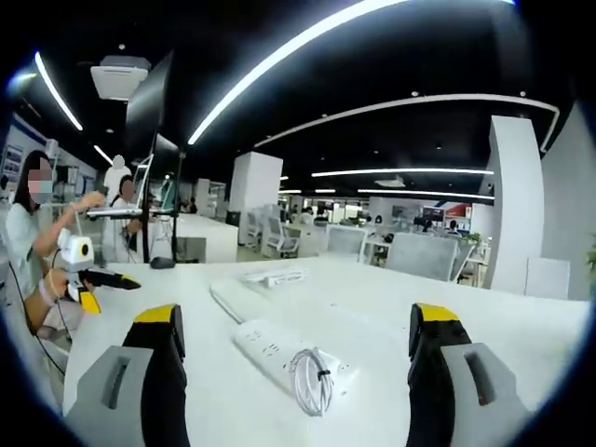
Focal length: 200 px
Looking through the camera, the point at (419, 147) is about 2953mm away.
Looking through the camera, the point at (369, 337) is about 319mm away.
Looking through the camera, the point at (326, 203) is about 4691mm away.
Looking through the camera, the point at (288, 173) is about 5208mm away.
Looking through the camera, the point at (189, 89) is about 2280mm away.
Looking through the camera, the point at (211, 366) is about 201mm away.
